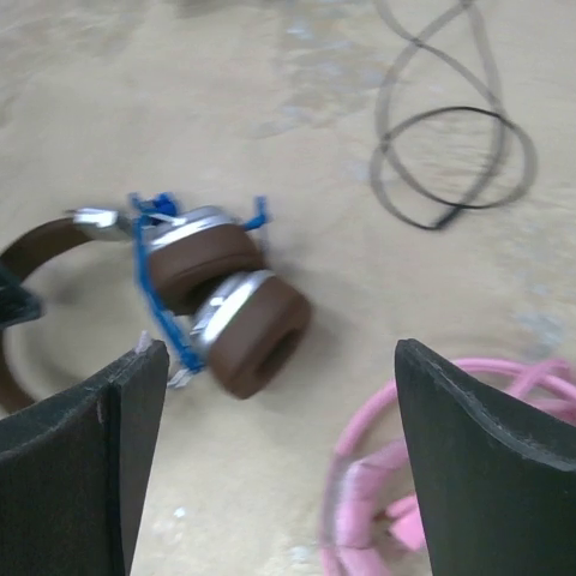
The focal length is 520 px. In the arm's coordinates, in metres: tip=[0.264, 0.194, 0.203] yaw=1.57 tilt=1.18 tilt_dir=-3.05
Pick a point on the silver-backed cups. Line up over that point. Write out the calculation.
Silver-backed cups: pixel (239, 299)
Going straight down, the gripper lands at: (350, 402)
Gap right in the image ≈ -0.052 m
Gap up in the image ≈ 0.051 m
Image right, in the arm's axes = (cos(yaw), sin(yaw)) = (cos(1.57), sin(1.57)) = (0.001, 1.000)
Image up, in the arm's axes = (-sin(yaw), cos(yaw)) = (-1.000, 0.001)
Move = gap right × image right + gap up × image up = -0.052 × (0.001, 1.000) + 0.051 × (-1.000, 0.001) = (-0.051, -0.052) m
Goal = tip + move = (0.264, 0.194) + (-0.051, -0.052) = (0.213, 0.142) m
Length of the move = √((-0.051)² + (-0.052)²) = 0.073 m
Lined up already (within 0.02 m)? 0.073 ≥ 0.02, so no
